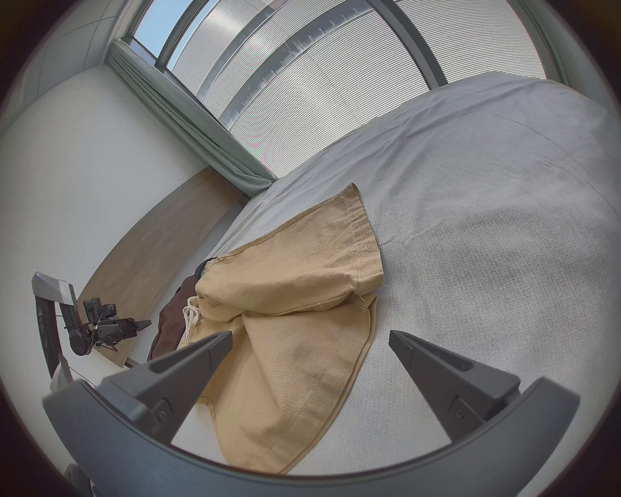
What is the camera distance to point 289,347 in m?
0.142

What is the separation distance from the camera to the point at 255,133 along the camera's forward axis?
1045mm

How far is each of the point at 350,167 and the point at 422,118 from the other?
26.2 cm

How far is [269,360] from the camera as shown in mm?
140

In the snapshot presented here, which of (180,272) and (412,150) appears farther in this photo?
(180,272)

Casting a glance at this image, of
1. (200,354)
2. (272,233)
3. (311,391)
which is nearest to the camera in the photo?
(200,354)

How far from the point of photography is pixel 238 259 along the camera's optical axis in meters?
0.433

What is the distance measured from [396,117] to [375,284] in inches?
27.60

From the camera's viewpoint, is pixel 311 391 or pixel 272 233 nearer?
pixel 311 391

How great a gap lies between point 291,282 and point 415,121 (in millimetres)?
529

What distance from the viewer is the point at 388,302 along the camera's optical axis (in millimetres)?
127

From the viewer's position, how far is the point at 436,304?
0.323 feet

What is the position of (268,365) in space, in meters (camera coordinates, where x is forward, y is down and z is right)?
(0.137, 0.110, -0.039)

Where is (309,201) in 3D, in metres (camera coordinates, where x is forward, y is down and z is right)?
(0.406, -0.117, 0.000)

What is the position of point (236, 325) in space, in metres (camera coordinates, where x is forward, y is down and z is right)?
(0.218, 0.111, -0.106)

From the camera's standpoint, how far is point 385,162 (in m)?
0.289

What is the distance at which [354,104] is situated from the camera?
818 millimetres

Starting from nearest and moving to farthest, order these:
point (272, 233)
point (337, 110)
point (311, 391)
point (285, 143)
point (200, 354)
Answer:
point (200, 354) → point (311, 391) → point (272, 233) → point (337, 110) → point (285, 143)

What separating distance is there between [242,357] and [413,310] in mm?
210

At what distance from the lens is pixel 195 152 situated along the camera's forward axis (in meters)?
1.105

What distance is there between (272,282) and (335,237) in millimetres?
104

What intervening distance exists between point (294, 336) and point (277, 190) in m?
0.873
